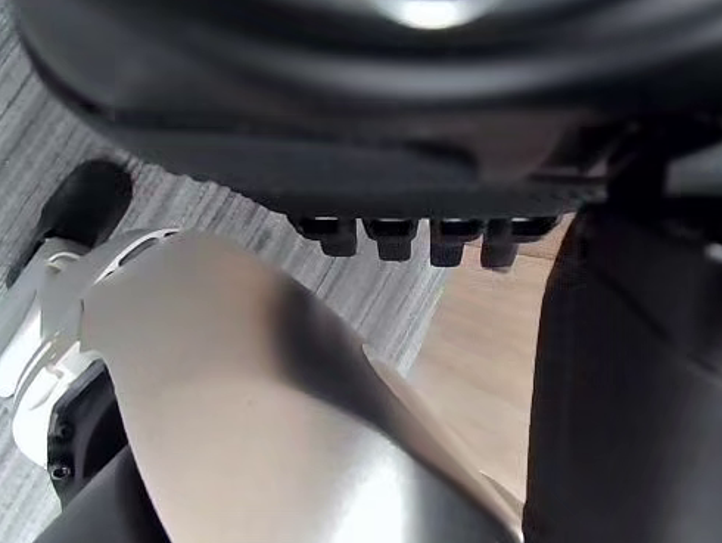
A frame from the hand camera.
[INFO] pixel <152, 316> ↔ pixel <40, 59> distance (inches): 3.0
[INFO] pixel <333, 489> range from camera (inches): 3.4
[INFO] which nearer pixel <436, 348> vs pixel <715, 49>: pixel <715, 49>
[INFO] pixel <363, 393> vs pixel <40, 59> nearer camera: pixel <40, 59>
